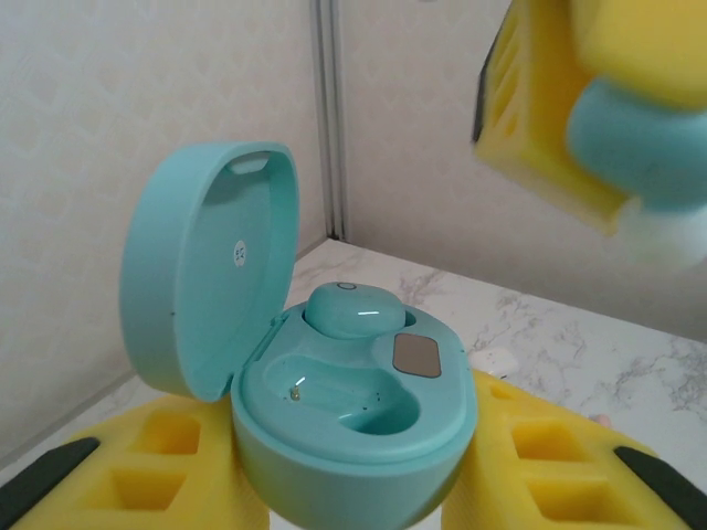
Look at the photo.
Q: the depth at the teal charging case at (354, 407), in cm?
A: 6.9 cm or so.
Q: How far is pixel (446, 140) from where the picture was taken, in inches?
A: The depth is 27.1 in.
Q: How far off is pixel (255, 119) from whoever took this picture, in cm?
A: 63.7 cm from the camera.
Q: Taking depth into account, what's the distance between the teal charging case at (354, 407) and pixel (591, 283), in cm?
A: About 69.9 cm, straight-line.
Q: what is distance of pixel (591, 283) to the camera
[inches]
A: It's 26.0 in away.
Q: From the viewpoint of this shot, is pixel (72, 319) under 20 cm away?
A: No
